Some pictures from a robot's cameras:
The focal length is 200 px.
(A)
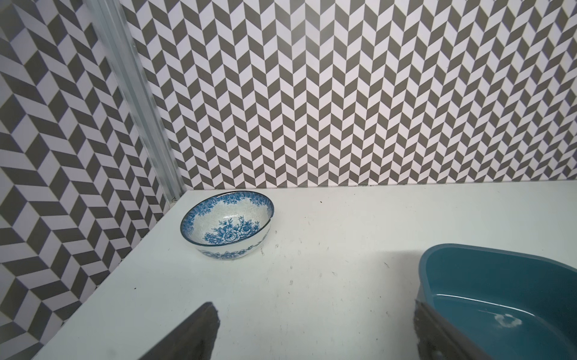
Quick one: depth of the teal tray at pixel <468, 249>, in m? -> ~0.222m
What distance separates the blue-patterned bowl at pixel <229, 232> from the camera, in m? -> ~0.344m
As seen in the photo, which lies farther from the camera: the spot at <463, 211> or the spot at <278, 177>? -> The spot at <278, 177>
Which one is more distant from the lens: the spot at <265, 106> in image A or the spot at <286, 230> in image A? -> The spot at <265, 106> in image A
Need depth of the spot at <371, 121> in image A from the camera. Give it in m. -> ~0.453m
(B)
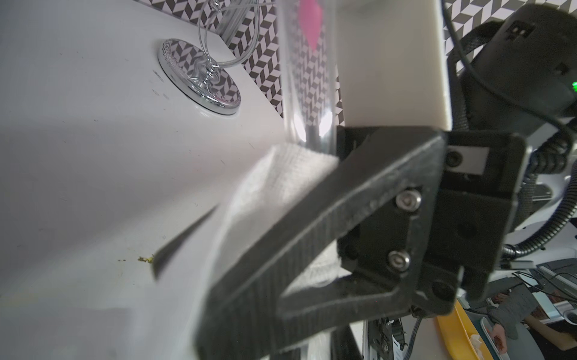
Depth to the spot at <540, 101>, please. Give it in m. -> ~0.102m
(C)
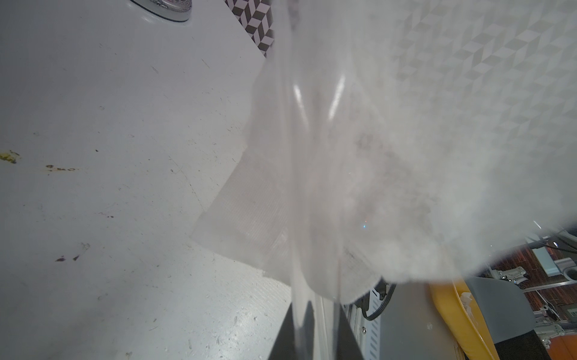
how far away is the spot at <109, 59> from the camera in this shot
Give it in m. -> ~0.225m
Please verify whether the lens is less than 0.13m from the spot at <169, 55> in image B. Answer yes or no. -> No
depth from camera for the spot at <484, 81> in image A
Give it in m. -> ~0.418m
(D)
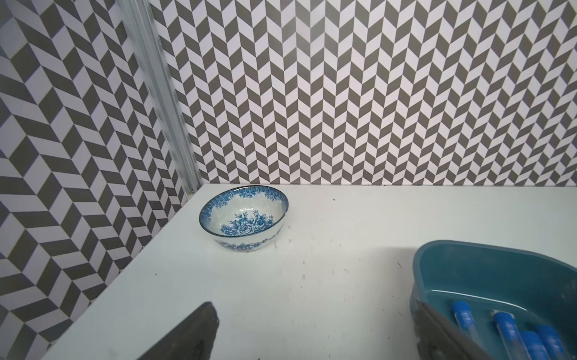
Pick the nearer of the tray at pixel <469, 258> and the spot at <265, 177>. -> The tray at pixel <469, 258>
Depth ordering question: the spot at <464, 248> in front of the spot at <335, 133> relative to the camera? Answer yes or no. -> Yes
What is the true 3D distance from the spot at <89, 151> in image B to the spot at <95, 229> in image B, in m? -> ~0.077m
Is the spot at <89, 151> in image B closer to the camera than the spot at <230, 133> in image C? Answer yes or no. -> Yes
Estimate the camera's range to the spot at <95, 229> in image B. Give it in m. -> ~0.171m
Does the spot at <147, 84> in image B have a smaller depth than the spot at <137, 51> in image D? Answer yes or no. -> Yes
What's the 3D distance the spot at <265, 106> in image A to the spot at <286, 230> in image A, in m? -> ~0.252m
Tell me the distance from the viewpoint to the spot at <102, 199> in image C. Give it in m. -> ~0.168m
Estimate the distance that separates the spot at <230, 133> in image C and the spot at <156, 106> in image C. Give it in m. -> ~0.097m
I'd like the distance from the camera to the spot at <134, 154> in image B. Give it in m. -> ~0.226m
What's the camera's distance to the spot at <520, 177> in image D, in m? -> ~0.471m
